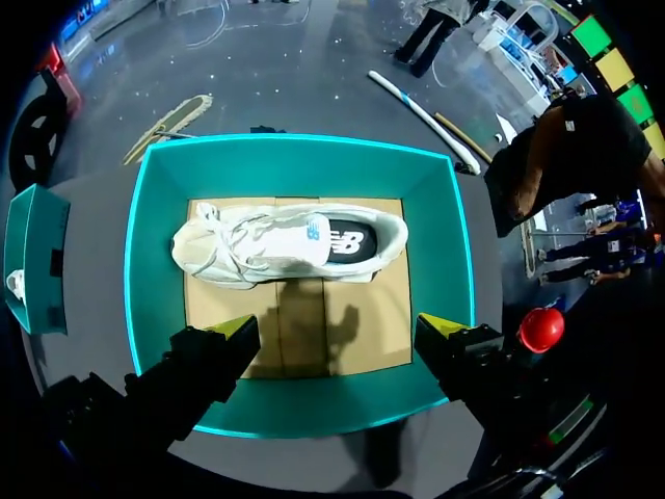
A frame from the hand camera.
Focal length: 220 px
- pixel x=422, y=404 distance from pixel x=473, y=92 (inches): 127.6
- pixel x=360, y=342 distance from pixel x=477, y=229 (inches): 13.7
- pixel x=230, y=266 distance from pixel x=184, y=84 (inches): 75.6
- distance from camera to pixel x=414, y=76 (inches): 65.9
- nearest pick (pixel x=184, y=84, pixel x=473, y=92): pixel x=184, y=84
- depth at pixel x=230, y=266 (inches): 8.2
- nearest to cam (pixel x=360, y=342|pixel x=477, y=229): pixel x=360, y=342
